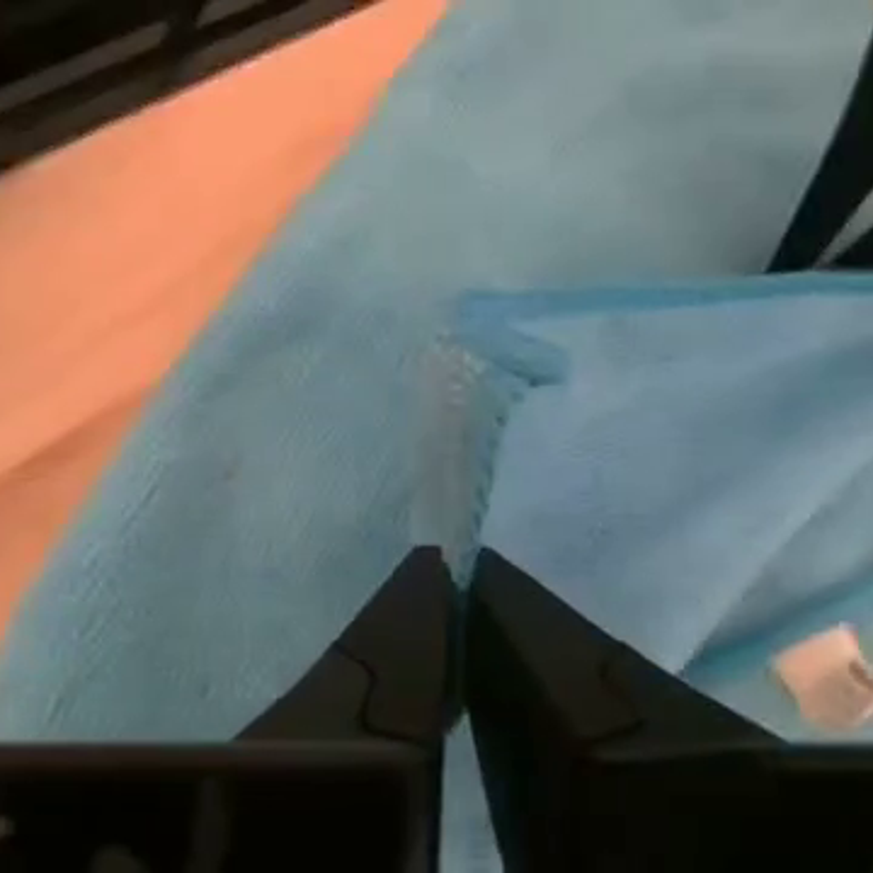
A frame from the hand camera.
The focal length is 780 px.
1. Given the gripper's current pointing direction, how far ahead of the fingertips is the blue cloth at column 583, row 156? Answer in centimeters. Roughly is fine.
10 cm along the approach axis.
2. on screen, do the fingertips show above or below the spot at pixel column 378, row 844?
The fingertips appear above the spot at pixel column 378, row 844 in the image.
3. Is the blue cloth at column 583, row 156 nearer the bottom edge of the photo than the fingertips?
No.
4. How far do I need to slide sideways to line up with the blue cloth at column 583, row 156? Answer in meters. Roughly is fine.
Best guess: 0.03 m right.
